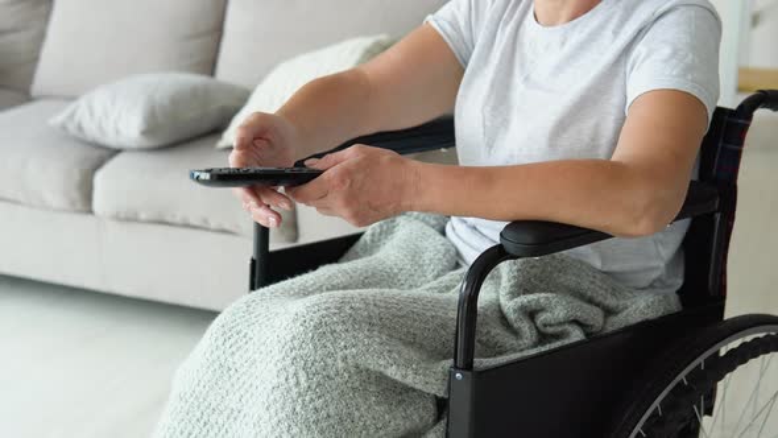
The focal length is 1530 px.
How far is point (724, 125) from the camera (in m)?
2.138
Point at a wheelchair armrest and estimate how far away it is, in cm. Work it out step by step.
Position in the image: (584, 236)
Endpoints: (503, 244), (716, 197)
Size in the image = sqrt((716 - 503)^2 + (244 - 197)^2) = 218 px
True size ≈ 26.7 cm
Distance = focal length * true size / size in the image = 1530 * 26.7 / 218 = 187.4 cm
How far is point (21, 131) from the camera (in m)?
3.578
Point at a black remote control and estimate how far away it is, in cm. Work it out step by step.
Position in the image: (253, 177)
Endpoints: (190, 177), (322, 172)
Size in the image = sqrt((322 - 190)^2 + (177 - 172)^2) = 132 px
True size ≈ 16.5 cm
Distance = focal length * true size / size in the image = 1530 * 16.5 / 132 = 191.2 cm
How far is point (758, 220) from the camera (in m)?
4.252
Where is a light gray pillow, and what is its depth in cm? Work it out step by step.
Position in the image: (152, 110)
Endpoints: (52, 123), (247, 96)
Size in the image = sqrt((247 - 52)^2 + (123 - 96)^2) = 197 px
True size ≈ 44.2 cm
Distance = focal length * true size / size in the image = 1530 * 44.2 / 197 = 343.3 cm
